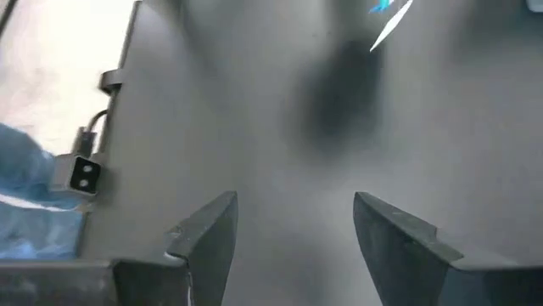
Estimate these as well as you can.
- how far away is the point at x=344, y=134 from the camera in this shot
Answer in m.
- It's 0.335m away.
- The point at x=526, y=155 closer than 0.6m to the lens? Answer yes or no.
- yes
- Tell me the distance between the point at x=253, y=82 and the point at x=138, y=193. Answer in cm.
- Roughly 20.8cm in a straight line.
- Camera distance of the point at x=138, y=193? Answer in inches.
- Maybe 13.5in.
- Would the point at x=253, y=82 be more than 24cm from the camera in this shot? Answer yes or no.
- yes
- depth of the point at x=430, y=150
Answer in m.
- About 0.315m from the camera.
